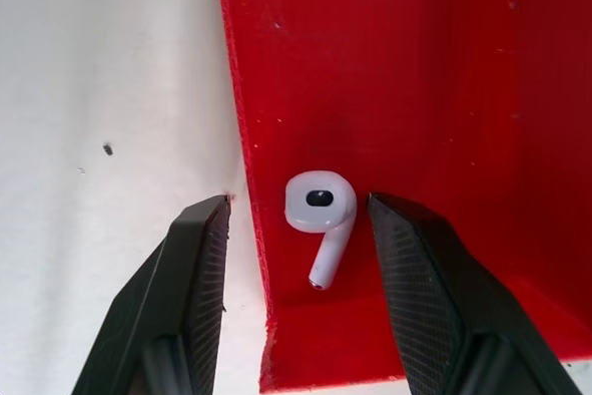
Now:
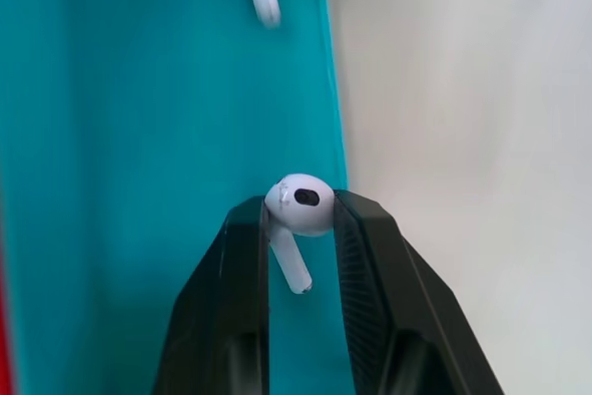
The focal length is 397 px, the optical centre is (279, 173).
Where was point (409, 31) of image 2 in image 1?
out of view
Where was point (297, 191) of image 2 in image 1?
moved
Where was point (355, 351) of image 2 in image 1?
on the gripper
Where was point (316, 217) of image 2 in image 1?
moved
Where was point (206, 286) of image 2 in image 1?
on the gripper
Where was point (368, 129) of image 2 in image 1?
out of view
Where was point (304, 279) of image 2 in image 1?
moved
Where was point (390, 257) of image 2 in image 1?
on the gripper
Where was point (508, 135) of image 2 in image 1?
out of view
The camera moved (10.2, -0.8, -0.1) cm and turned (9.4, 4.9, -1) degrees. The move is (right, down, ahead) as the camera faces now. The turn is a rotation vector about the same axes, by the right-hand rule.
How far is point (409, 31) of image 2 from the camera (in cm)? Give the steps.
Same point in image 1: out of view, so can't triangulate
Estimated depth: about 13.3 cm
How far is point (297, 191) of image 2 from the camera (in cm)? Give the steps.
Same point in image 1: it moved, so can't triangulate
Estimated depth: about 9.5 cm
